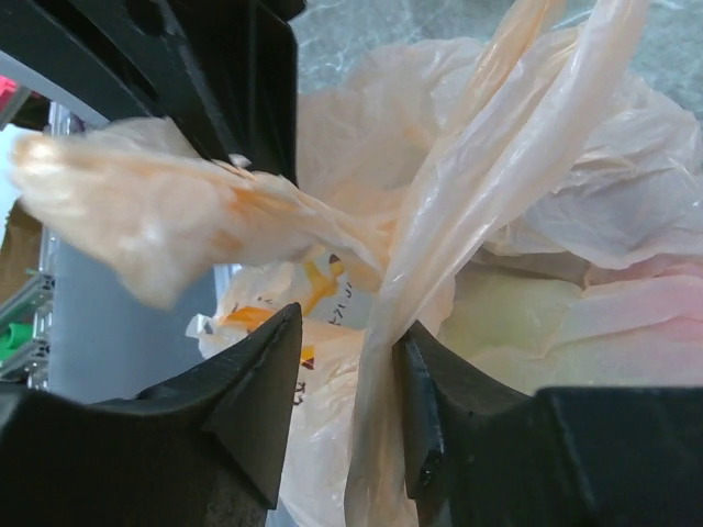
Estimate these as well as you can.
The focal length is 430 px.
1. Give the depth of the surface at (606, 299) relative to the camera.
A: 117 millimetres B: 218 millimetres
B
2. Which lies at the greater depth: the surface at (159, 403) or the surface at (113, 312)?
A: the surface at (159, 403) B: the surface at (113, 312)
B
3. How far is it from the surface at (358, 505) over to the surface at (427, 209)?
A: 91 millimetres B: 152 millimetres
A
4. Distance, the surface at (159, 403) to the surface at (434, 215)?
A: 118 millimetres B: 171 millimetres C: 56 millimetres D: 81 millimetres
D
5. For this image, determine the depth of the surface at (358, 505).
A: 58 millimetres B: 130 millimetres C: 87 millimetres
B
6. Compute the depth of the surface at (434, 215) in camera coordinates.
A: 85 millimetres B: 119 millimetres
B
